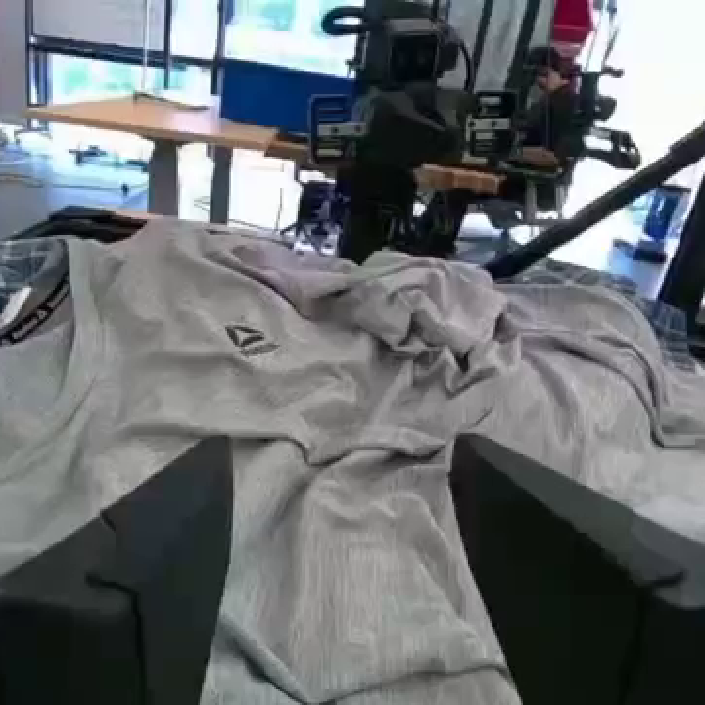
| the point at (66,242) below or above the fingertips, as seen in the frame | above |
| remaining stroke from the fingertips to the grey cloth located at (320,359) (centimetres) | 30.0 |
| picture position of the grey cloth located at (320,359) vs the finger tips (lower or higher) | higher |
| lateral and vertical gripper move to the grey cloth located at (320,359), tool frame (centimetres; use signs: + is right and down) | 0.7, 8.9 |
